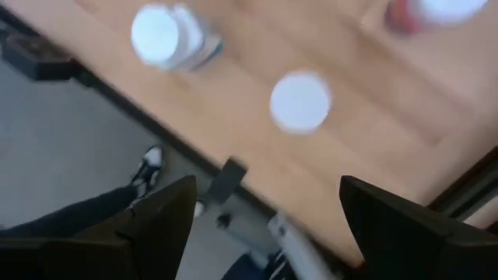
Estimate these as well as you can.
Would it be wrong to deny that the small white bottle seen at column 175, row 41 is to the right of the white cap seen at column 301, row 96, from the camera's perspective?
Answer:
no
Knock the white cap seen at column 301, row 96 into the small white bottle seen at column 175, row 41: which way does the small white bottle seen at column 175, row 41 go on camera, left or right?
Answer:
left
